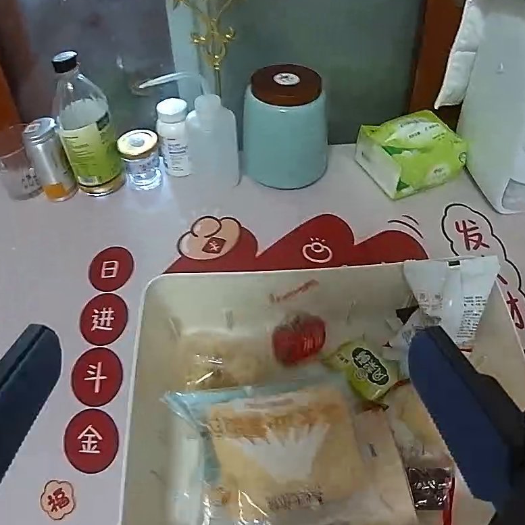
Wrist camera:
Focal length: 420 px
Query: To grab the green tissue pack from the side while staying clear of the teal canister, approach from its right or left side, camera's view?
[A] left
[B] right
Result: [B] right
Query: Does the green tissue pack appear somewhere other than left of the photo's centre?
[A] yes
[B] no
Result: [A] yes
